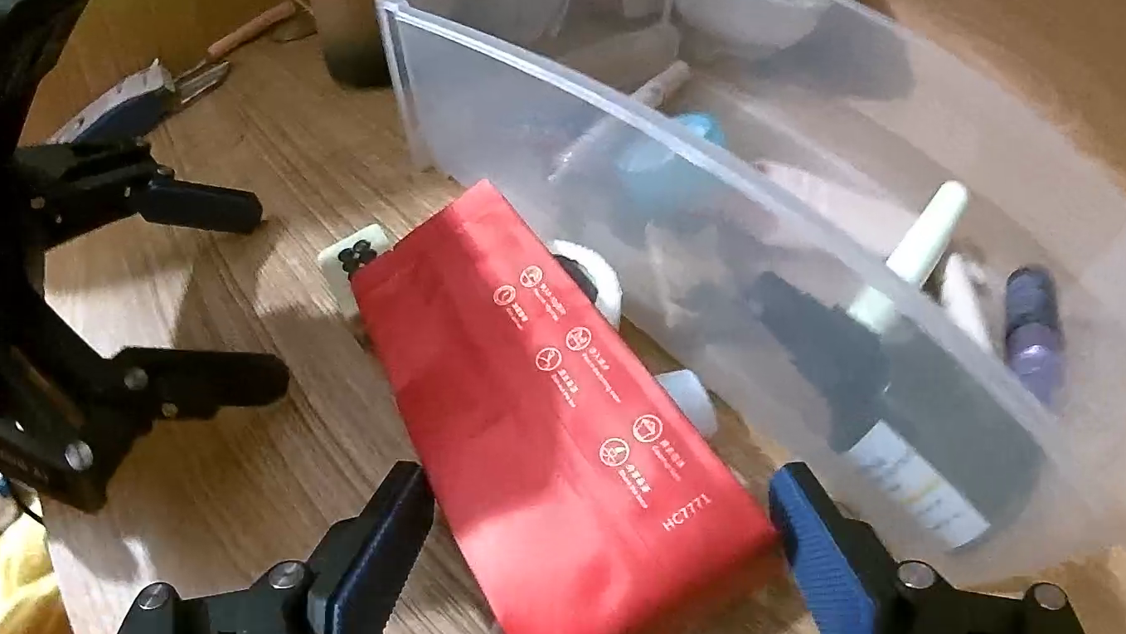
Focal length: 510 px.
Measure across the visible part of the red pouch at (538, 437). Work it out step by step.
Actual span ~ 5.4 cm
Edge pixels: (439, 505), (644, 367)
Span in pixels = sqrt((644 - 439)**2 + (505 - 367)**2) = 247 px
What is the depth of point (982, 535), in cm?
9.0
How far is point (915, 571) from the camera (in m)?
0.07
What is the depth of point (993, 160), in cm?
15.9
